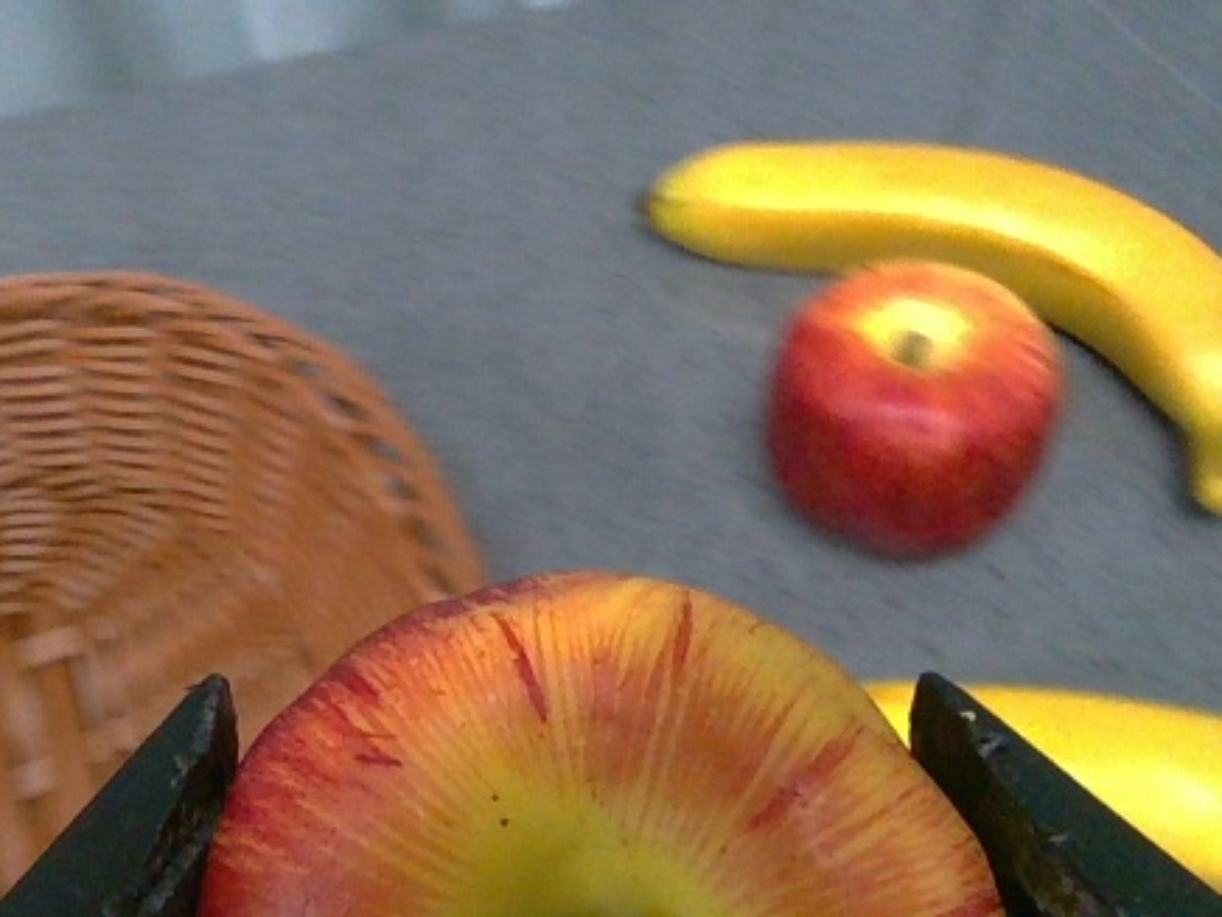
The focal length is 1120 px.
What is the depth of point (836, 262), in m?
0.358
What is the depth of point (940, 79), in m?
0.434
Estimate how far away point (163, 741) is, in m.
0.086
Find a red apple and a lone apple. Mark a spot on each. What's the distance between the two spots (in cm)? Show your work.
Red apple: pixel (606, 870), depth ~ 7.6 cm
Lone apple: pixel (915, 399), depth ~ 25.6 cm
Gap across the image ~ 10.5 cm
Depth gap = 25.6 - 7.6 = 18.0 cm
Straight-line distance = sqrt(gap across the image**2 + depth gap**2) = sqrt(10.5**2 + 18.0**2) = 20.8 cm
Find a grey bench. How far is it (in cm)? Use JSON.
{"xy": [480, 166], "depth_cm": 42.1}
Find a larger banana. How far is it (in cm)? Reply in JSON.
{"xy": [1181, 814], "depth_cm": 21.6}
